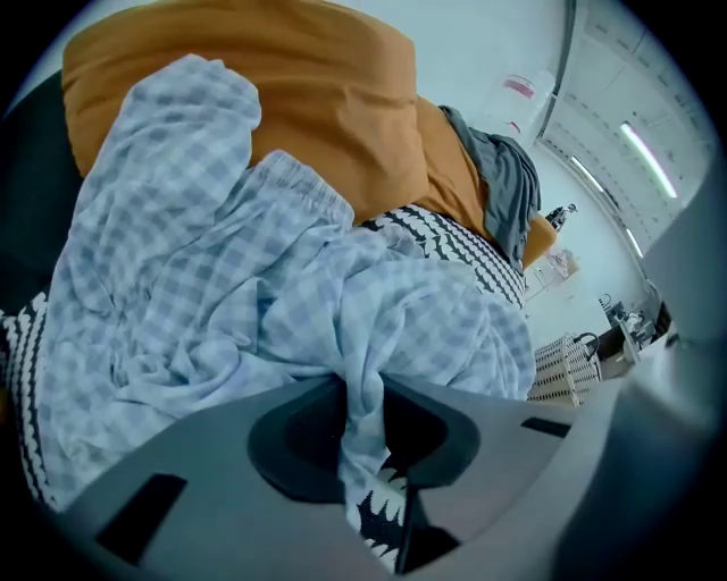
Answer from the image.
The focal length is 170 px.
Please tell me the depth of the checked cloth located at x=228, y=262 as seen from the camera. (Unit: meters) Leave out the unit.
0.096
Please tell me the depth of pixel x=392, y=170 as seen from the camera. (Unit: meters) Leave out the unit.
0.182
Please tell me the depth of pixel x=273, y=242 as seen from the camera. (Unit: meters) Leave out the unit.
0.107
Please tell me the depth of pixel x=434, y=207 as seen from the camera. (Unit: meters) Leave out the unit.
0.352
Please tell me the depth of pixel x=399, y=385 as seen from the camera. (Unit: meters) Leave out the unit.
0.079
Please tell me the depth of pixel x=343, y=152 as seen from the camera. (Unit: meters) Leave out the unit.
0.141
